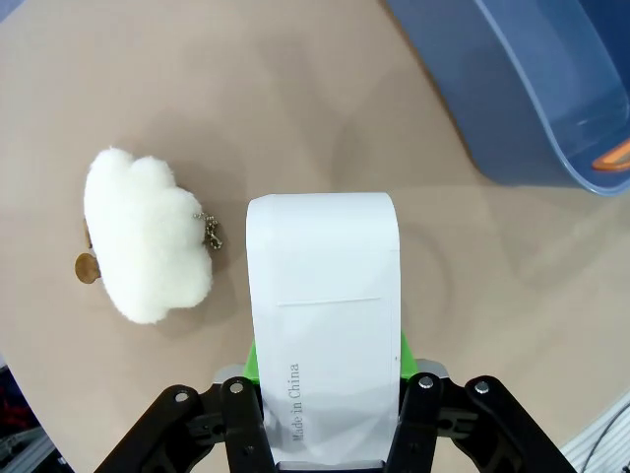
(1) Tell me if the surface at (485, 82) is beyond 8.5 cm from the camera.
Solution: yes
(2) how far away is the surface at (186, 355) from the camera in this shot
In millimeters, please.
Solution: Around 223 mm.
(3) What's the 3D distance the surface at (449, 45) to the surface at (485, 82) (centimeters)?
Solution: Roughly 3.1 cm in a straight line.
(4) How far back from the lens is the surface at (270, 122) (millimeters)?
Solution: Looks like 213 mm.
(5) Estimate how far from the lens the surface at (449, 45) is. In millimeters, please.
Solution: Around 159 mm.
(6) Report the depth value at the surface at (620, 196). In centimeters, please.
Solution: Close to 22.0 cm.
